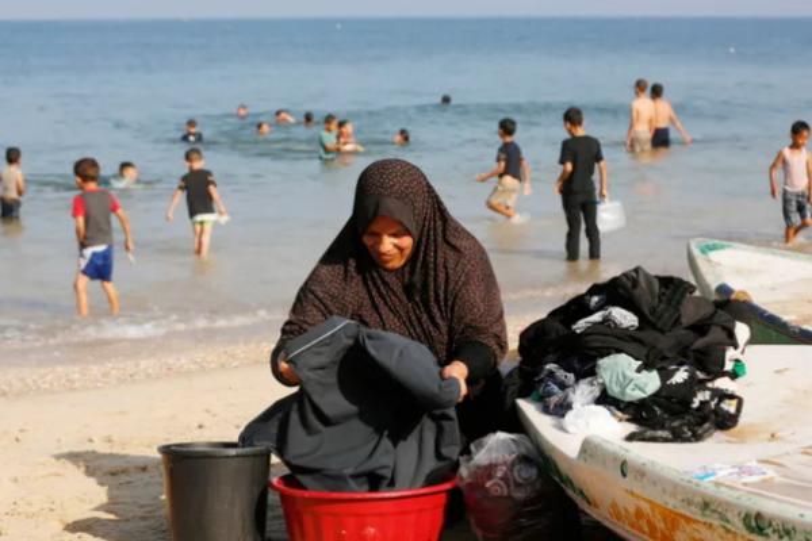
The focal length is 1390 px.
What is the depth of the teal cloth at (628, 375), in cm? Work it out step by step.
Edge pixels: (597, 361), (657, 391)
Actual size ≈ 23.3 cm
Size in pixels = √((657 − 597)² + (391 − 361)²) = 67 px
Depth = focal length × actual size ÷ size in pixels = 1390 × 23.3 ÷ 67 = 483.4 cm
